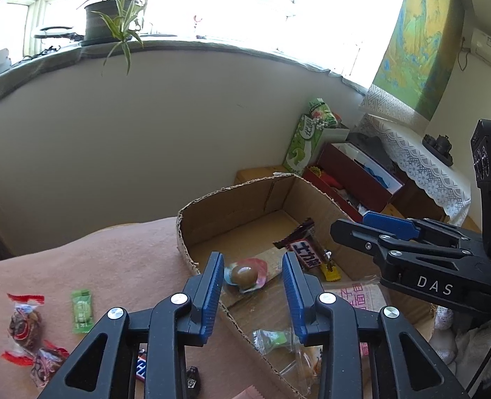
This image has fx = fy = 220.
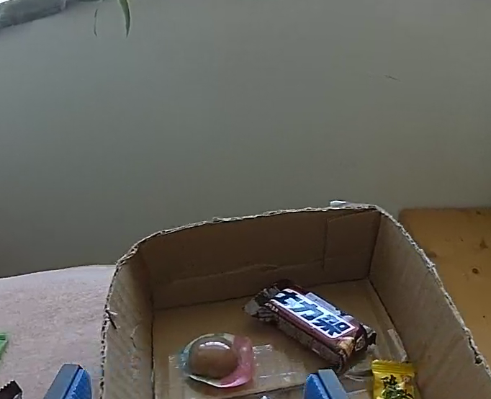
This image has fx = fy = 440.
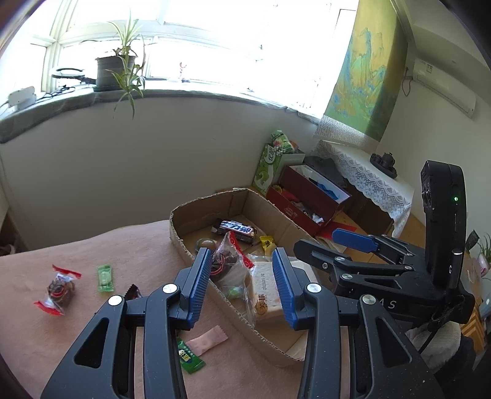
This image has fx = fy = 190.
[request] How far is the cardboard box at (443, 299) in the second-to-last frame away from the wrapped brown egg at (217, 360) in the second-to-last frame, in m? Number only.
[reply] 0.13
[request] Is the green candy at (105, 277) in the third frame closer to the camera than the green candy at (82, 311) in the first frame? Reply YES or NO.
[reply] NO
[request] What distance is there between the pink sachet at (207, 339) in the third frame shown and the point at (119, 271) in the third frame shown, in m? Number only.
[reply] 0.15
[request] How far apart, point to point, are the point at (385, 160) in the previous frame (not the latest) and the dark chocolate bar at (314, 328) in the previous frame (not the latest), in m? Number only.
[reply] 0.54
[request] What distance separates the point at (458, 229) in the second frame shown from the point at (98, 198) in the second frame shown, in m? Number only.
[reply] 0.64
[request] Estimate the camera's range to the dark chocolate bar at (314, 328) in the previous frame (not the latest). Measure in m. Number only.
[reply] 0.24
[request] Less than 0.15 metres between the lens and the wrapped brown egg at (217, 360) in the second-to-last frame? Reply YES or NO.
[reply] NO
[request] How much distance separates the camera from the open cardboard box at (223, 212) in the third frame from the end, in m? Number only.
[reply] 0.23
